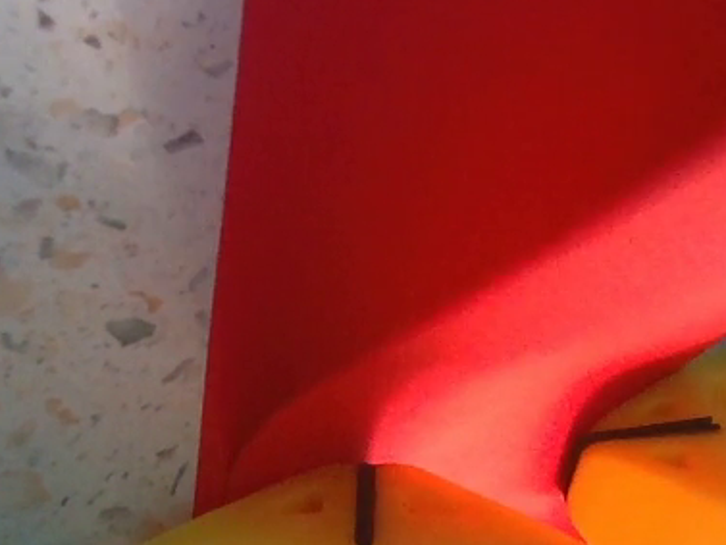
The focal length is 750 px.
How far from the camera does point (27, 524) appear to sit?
0.07 meters

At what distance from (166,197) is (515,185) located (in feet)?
0.14

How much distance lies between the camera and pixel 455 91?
0.08m

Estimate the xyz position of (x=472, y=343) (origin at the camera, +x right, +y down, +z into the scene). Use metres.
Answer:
(0.014, 0.009, 0.096)

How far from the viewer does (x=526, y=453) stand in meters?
0.12

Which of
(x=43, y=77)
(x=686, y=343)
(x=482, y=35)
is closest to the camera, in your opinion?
(x=43, y=77)

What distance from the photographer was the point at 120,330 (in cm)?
6.6

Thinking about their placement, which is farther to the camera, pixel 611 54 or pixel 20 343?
pixel 611 54

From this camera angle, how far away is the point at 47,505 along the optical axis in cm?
6.9

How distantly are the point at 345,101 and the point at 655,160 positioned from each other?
0.167 ft

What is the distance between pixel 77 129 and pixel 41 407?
0.02 metres

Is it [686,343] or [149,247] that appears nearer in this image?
[149,247]

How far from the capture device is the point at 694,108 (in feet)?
0.32

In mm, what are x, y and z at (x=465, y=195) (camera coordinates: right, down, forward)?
(12, -9, 86)

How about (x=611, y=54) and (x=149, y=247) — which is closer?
(x=149, y=247)

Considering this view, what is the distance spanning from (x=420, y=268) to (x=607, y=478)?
2.24 inches

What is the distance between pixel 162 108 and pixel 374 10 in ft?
0.07

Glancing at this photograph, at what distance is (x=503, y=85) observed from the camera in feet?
0.27

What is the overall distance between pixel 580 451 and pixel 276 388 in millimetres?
67

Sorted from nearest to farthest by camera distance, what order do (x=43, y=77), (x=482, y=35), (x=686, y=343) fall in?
(x=43, y=77)
(x=482, y=35)
(x=686, y=343)

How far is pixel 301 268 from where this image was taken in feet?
0.25

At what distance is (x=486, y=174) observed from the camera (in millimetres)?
86

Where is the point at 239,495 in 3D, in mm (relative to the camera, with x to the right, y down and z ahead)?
(-14, 24, 84)
